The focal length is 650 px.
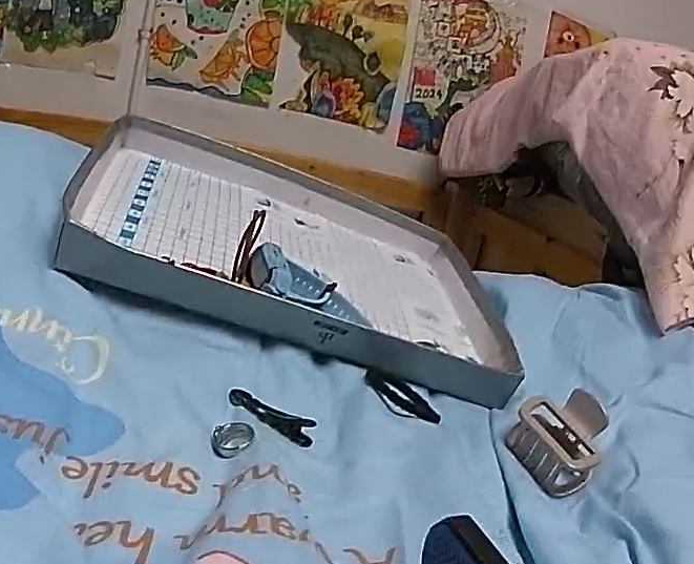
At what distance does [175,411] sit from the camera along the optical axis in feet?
1.053

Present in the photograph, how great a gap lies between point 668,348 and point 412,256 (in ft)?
0.931

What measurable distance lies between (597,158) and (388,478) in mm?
648

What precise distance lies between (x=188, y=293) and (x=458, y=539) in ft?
1.055

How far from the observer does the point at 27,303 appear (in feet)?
1.114

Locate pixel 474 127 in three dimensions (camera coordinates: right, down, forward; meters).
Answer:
(0.261, -0.299, 1.241)

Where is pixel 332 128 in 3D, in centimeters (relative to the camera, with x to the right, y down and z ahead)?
(-2.1, -32.3, 135.5)

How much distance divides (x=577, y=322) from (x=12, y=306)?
510 millimetres

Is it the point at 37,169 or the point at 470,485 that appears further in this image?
the point at 37,169

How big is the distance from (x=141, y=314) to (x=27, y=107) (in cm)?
103.9

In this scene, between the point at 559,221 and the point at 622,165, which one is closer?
the point at 622,165

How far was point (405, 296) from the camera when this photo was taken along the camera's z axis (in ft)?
1.894

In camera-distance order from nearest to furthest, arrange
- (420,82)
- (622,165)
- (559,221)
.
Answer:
(622,165), (559,221), (420,82)

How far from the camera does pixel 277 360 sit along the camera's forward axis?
41.6 centimetres

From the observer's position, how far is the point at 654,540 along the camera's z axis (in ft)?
1.065

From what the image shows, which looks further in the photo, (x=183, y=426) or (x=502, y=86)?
(x=502, y=86)

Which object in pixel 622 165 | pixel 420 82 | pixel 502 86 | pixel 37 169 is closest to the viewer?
pixel 37 169

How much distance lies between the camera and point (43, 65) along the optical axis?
1.185 meters

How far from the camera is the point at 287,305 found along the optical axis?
41.4 centimetres

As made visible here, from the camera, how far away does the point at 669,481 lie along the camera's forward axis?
37.2 cm

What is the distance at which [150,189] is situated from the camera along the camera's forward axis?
0.520 m

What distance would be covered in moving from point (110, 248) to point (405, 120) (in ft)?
3.587

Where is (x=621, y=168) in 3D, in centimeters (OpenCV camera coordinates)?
(36.2, -14.6, 77.7)
